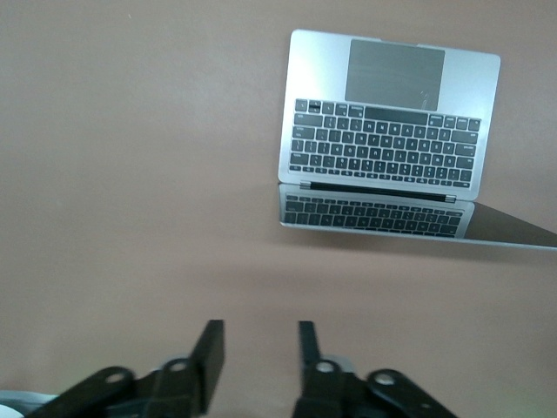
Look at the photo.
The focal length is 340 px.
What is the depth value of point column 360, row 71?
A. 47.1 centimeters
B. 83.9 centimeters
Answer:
A
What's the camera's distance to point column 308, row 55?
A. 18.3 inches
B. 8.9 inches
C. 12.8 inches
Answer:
A
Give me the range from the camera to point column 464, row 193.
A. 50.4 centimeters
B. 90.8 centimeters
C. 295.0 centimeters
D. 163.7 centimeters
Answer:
A
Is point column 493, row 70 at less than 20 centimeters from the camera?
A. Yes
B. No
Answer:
B
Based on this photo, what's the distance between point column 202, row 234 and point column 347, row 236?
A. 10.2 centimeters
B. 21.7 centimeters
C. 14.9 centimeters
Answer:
B
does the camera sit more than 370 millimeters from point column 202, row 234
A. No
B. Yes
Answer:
B
